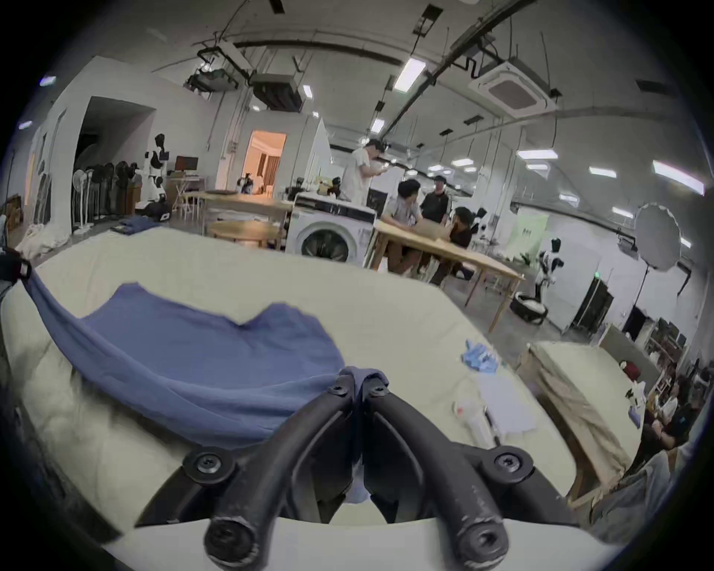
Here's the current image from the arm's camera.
Question: Need to know how much deeper point (x=261, y=165) is than point (x=521, y=384). In m, please. Roughly is fine. Number only.
Answer: 5.2

Question: So how much further back is point (x=366, y=107) than point (x=422, y=224), then, in m? Roughly is fine. Number only.
Answer: 4.8

Question: What distance separates point (x=385, y=105) from the camera, in m? Roughly is fine. Number only.
Answer: 6.2

Question: Find the distance between point (x=521, y=384) and point (x=422, y=224). In m, please. Roughly is fine. Number only.
Answer: 1.6

Question: Where along the depth axis is point (x=316, y=101), counting from the camera, in m? Roughly is fine. Number only.
Answer: 6.3

